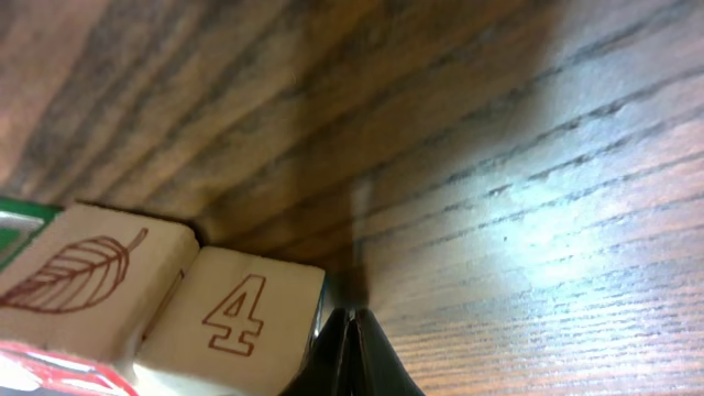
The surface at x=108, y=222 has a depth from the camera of 3.1 in.
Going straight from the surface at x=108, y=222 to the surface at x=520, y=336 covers 4.2 in.
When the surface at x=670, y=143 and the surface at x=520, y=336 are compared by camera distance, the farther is the surface at x=520, y=336.
